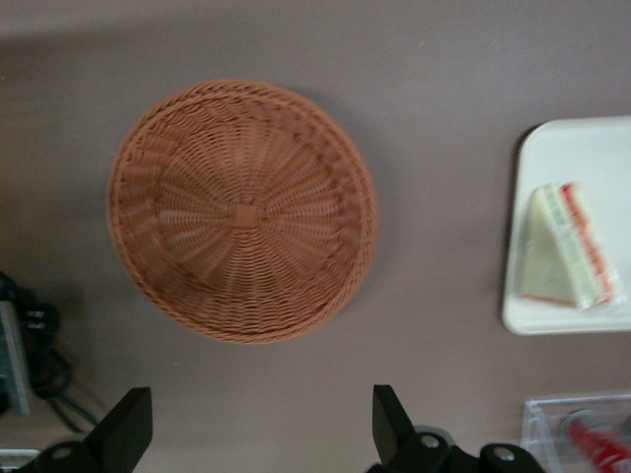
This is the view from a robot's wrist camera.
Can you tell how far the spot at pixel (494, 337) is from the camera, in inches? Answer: Approximately 20.1 in.
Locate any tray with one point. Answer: (582, 159)
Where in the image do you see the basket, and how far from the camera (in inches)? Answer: (244, 210), 17.7 in
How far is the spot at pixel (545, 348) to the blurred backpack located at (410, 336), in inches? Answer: I don't see the blurred backpack anywhere in the frame.
